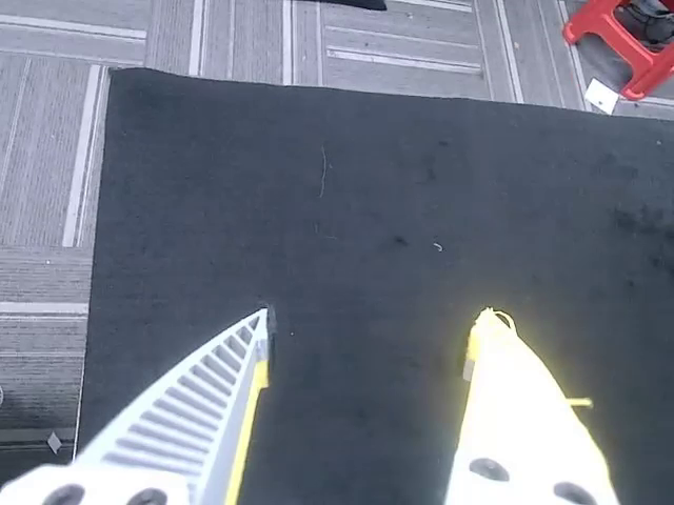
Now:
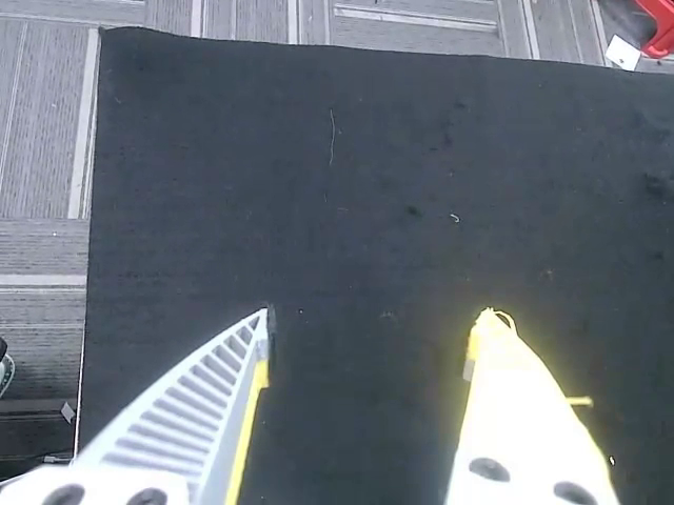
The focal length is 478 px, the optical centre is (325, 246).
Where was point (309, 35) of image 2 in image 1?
[302, 73]
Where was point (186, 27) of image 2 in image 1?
[185, 64]
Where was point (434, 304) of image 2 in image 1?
[420, 328]
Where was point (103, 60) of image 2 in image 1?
[112, 97]
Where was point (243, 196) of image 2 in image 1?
[240, 224]
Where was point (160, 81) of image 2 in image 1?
[164, 117]
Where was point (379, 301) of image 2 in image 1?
[368, 325]
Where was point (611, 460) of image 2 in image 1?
hidden
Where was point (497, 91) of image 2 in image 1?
[478, 130]
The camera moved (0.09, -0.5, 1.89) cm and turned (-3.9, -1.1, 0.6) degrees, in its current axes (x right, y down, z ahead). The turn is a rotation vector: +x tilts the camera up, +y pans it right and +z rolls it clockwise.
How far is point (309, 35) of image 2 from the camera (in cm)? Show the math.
In image 1: (302, 73)
Lens distortion: small
Without the rotation = (302, 73) rotated by (3.9, 1.1, -0.6) degrees = (309, 36)
Shift in y = 36 - 35 = 1 px, too small to triangulate
Depth ≈ 106.9 cm
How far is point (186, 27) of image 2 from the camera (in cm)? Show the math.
In image 1: (185, 64)
Lens distortion: small
Without the rotation = (185, 64) rotated by (3.9, 1.1, -0.6) degrees = (189, 28)
Shift in x = 189 - 186 = 3 px, too small to triangulate
Depth ≈ 101.8 cm
